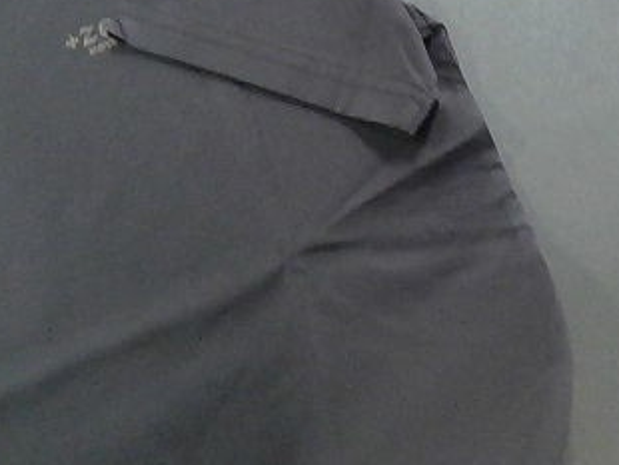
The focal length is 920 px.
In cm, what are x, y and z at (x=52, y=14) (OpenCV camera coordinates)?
(-12.1, -10.4, 45.8)

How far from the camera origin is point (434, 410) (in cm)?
37.9

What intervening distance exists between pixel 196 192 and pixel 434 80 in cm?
11.6

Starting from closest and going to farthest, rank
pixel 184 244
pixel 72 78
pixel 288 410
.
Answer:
pixel 288 410 < pixel 184 244 < pixel 72 78

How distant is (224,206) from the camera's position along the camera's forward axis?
0.41 meters

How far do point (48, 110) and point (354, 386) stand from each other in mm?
193

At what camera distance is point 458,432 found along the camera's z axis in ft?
1.23

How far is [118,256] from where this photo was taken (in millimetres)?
416

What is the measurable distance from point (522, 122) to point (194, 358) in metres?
0.18

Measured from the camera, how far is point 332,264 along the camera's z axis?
15.41 inches

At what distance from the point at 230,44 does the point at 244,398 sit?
0.523ft

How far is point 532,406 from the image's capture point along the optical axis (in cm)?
37.8

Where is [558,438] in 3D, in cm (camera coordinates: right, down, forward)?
(10.3, 8.5, 37.4)

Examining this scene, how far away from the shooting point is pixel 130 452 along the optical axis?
392mm

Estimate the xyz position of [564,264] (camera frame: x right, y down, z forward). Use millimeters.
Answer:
(112, 14, 398)

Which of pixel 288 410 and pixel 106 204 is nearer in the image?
pixel 288 410

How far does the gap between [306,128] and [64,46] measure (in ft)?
0.41

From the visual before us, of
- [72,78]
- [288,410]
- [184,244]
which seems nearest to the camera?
[288,410]

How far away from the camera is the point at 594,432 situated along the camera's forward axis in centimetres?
37.6

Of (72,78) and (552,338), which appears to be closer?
(552,338)

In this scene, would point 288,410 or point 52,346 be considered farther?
point 52,346

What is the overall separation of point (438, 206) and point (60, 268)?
0.547ft

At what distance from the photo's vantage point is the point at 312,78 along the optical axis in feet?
1.36
